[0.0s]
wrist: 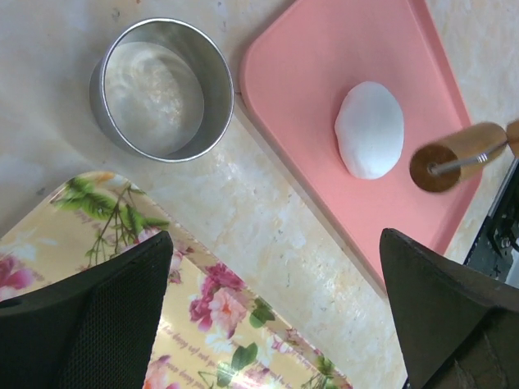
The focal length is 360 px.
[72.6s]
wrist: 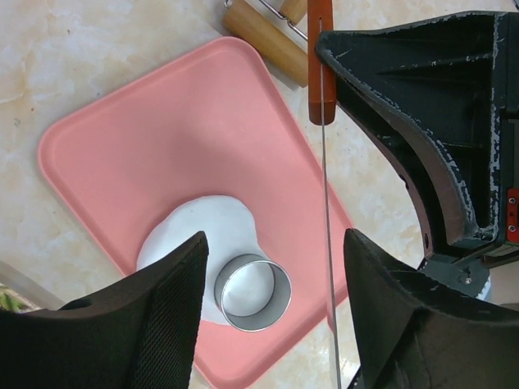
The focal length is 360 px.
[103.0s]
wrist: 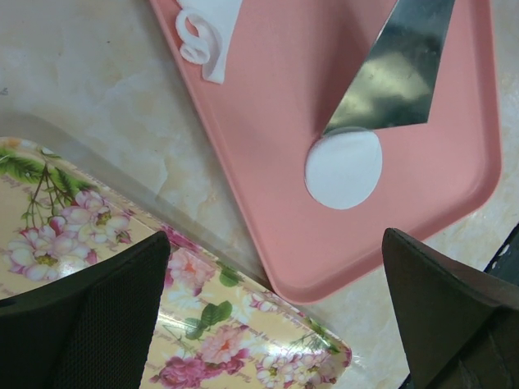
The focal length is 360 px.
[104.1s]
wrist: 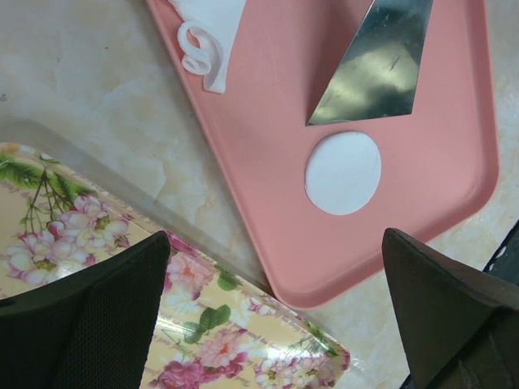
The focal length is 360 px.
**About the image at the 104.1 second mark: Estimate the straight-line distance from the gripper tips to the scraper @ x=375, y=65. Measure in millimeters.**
137

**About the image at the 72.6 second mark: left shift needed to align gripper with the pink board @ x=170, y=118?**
Yes

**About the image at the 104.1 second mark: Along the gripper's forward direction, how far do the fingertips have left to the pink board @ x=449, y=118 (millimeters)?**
146

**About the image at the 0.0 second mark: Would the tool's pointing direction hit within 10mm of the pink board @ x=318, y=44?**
No

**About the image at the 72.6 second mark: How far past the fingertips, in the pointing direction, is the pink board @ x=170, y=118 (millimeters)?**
184

